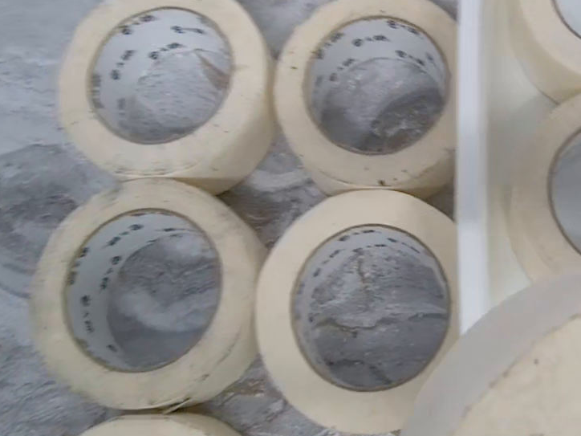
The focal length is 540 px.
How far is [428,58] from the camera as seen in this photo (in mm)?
320

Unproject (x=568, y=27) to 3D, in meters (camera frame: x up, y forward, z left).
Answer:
(0.100, 0.280, -0.153)

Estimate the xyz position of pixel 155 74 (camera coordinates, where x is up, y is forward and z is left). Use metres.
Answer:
(0.082, 0.387, 0.076)

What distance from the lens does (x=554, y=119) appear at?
10.57 inches

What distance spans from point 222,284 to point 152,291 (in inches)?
2.58

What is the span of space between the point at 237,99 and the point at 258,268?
0.089m

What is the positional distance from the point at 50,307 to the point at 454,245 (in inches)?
8.03

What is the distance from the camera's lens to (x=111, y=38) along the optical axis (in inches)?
14.17

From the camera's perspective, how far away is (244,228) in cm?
30.7

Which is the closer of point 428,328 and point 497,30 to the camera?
point 428,328

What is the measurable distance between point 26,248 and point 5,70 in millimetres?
115

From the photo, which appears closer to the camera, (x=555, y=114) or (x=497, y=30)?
(x=555, y=114)

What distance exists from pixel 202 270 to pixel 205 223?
0.042 m

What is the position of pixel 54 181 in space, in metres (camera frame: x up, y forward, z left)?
(0.017, 0.381, 0.132)

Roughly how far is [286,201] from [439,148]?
0.099 m

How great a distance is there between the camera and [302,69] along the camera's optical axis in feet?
1.043

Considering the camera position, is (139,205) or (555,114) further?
(139,205)

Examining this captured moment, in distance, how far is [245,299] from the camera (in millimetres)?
286

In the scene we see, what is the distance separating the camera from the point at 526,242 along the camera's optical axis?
0.846 ft

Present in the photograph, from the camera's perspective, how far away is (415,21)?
0.309 metres

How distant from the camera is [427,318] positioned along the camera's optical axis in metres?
0.290
